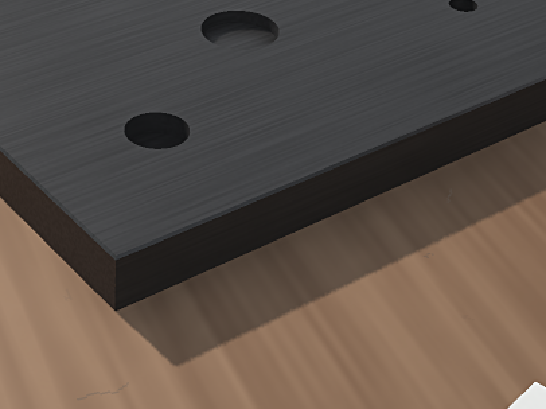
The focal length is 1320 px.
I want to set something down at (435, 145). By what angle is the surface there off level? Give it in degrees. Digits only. 90
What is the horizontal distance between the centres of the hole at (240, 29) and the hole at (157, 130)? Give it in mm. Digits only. 44
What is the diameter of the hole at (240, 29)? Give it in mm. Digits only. 17
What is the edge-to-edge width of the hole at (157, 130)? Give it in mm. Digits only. 13
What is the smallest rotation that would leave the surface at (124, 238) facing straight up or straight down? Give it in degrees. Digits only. 0
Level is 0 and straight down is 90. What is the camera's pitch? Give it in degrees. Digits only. 37
